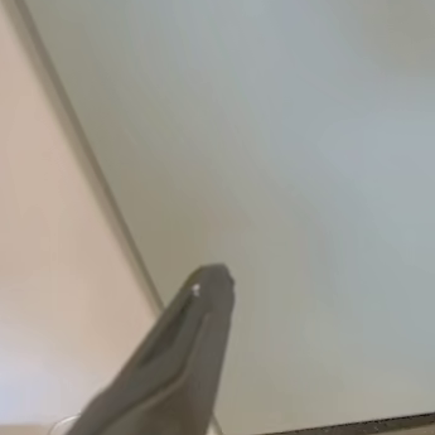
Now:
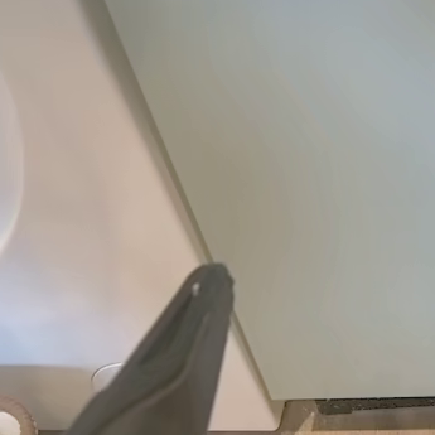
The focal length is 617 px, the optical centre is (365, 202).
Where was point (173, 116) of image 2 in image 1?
[124, 177]
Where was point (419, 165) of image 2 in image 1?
[344, 207]
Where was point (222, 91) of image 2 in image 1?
[168, 153]
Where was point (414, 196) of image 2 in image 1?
[342, 234]
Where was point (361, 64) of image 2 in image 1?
[288, 124]
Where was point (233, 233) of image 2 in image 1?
hidden
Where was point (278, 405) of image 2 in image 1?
out of view
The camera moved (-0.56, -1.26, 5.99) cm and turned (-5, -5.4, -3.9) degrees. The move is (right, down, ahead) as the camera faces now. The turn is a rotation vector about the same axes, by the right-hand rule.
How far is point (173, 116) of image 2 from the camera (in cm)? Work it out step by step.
Match in image 1: (124, 177)
Lens distortion: small
Without the rotation = (124, 177) rotated by (5, 5.4, 3.9) degrees = (191, 110)
Shift in x = 191 - 173 = 18 px
Pixels from centre = 191 - 365 = -174 px
Depth = (focal length * move right - pixels from centre * move ahead) / shift = (617 * (-0.56) - (-174) * 5.99) / 18 = (-345.52 - (-1042.26)) / 18 = 696.74 / 18 = 38.7 cm
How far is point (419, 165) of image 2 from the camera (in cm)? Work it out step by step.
Match in image 1: (344, 207)
Lens distortion: small
Without the rotation = (344, 207) rotated by (5, 5.4, 3.9) degrees = (404, 154)
Shift in x = 404 - 419 = -15 px
Pixels from centre = 404 - 365 = 39 px
Depth = (focal length * move right - pixels from centre * move ahead) / shift = (617 * (-0.56) - 39 * 5.99) / (-15) = (-345.52 - 233.61) / (-15) = -579.13 / (-15) = 38.6 cm
